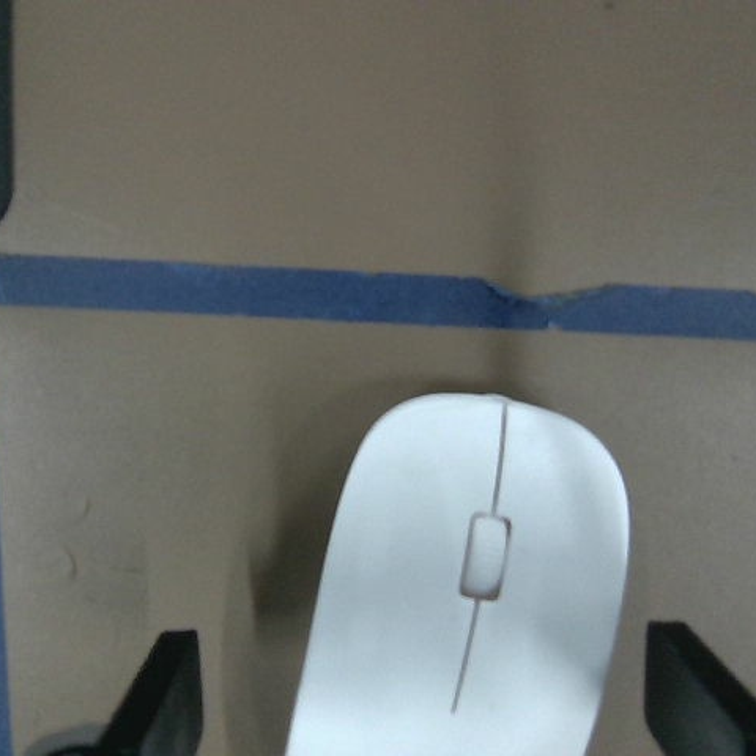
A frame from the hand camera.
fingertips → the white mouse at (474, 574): 3.5 centimetres
